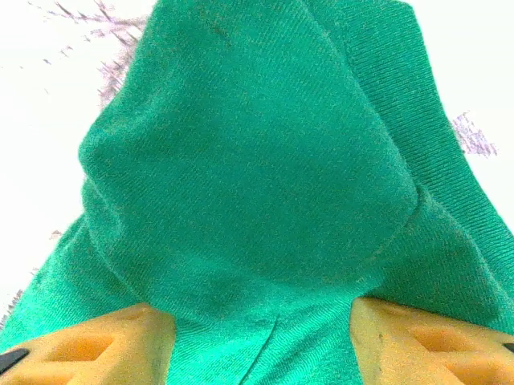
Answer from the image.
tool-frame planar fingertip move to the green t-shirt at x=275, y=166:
right 0.3 centimetres, up 4.6 centimetres
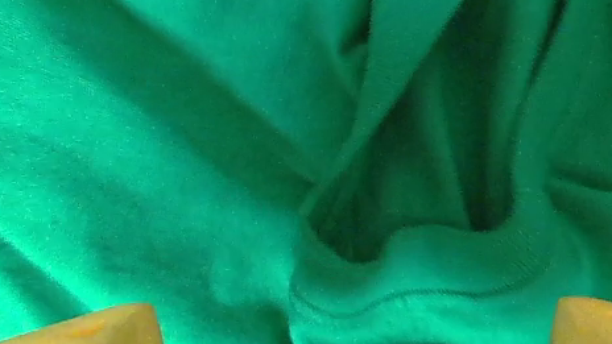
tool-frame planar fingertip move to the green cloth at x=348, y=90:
left 0.1 centimetres, up 2.3 centimetres
